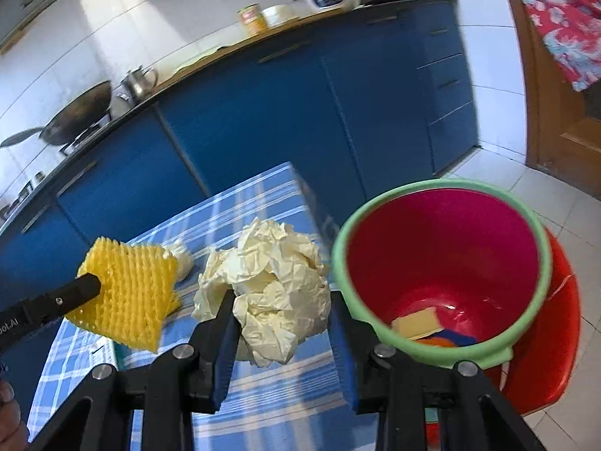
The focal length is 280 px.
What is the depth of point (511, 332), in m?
0.168
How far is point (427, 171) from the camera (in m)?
1.067
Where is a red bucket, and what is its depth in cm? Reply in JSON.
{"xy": [437, 189], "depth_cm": 33.7}
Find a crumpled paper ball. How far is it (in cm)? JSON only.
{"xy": [273, 285], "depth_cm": 10.6}
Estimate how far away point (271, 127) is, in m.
0.748
